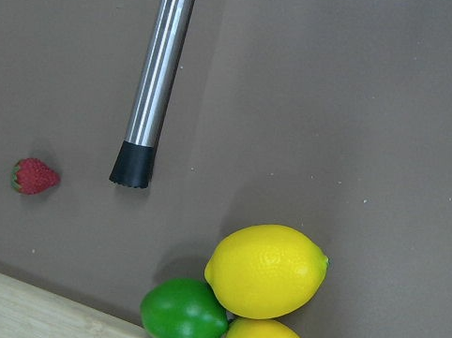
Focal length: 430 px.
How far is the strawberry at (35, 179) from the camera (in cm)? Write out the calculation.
Real size ~ 3.0 cm
Edge pixels: (35, 158), (35, 193)
Size in the image = 193 - 158 = 35 px
Depth = focal length * real size / size in the image = 430 * 3.0 / 35 = 36.9 cm
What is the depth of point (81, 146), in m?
0.39
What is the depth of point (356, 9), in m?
0.35
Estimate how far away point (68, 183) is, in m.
0.39
